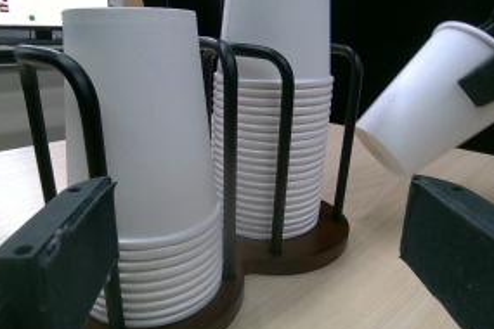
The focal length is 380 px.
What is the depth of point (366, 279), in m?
0.22
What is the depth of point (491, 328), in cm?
6.5
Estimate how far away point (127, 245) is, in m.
0.15
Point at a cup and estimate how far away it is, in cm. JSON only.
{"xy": [423, 116], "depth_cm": 24.3}
